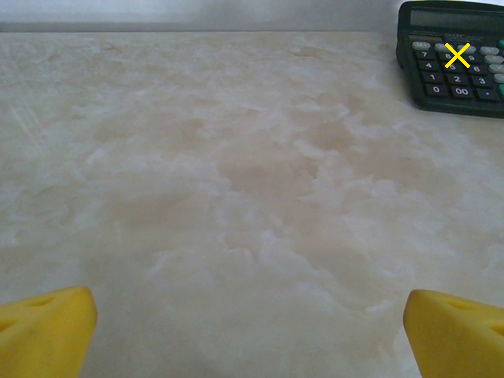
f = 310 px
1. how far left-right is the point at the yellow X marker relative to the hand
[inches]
8 to the right
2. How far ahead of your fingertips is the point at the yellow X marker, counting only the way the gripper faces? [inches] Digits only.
10
